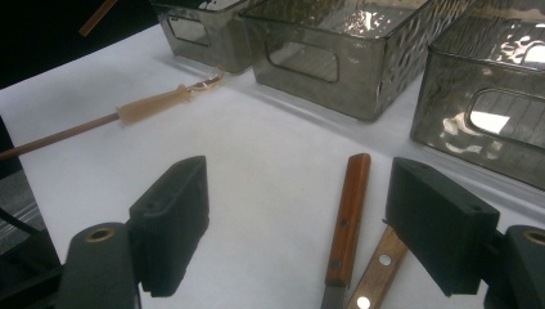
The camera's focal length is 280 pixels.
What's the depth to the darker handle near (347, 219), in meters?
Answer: From where the picture was taken, the darker handle near (347, 219) is about 0.17 meters away.
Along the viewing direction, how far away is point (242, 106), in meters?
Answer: The distance between the lens and point (242, 106) is 0.30 meters.
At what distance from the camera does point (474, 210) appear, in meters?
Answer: The z-distance from the camera to point (474, 210) is 0.06 meters.
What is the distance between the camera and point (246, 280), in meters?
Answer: From the viewpoint of this photo, point (246, 280) is 0.17 meters away.
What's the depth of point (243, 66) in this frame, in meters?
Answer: In this image, the depth of point (243, 66) is roughly 0.34 meters.
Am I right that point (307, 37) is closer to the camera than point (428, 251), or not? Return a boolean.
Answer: False
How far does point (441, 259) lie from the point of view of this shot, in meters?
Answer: From the lens, point (441, 259) is about 0.07 meters away.
